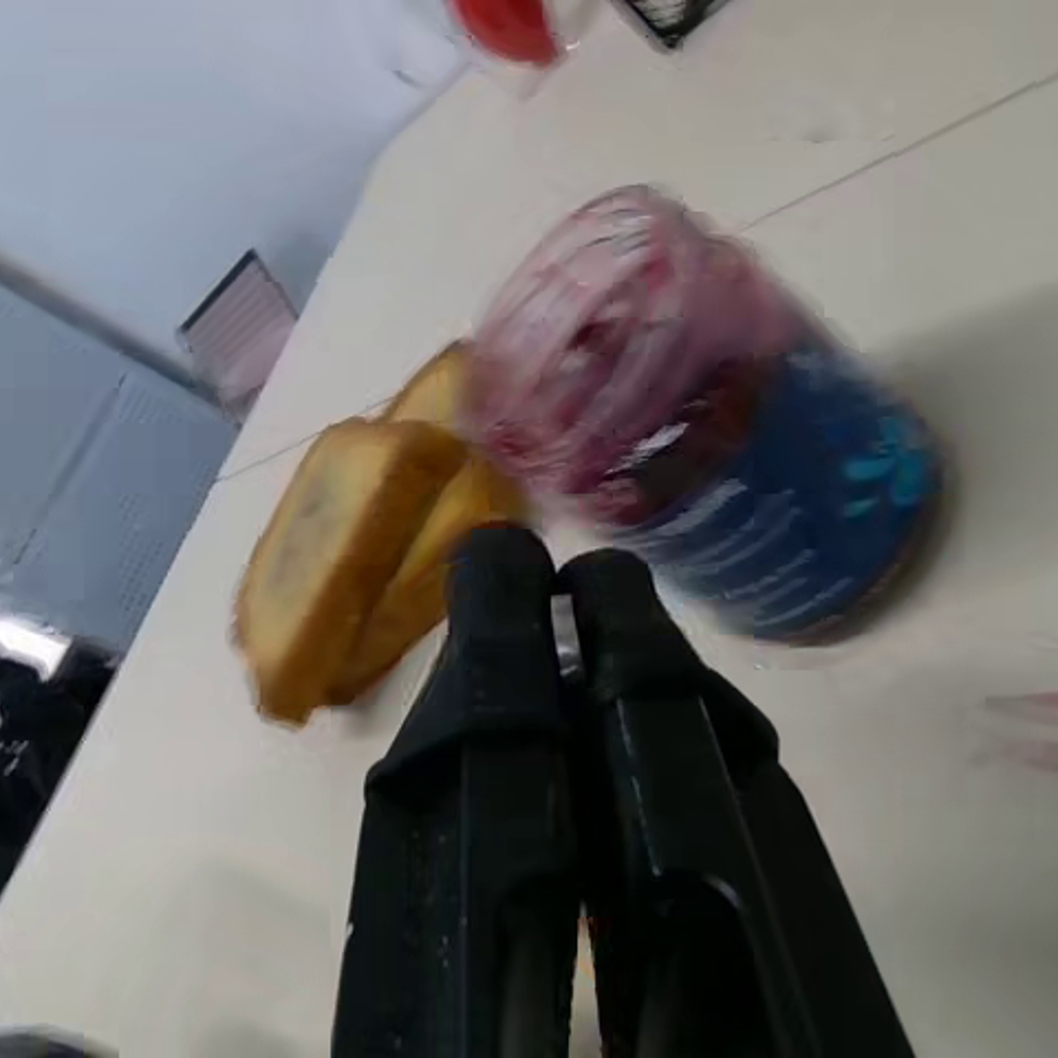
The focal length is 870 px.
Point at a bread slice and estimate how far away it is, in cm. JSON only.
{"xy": [366, 486], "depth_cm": 30.6}
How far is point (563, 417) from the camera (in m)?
0.14
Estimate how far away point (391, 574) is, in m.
0.30
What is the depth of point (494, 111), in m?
0.58
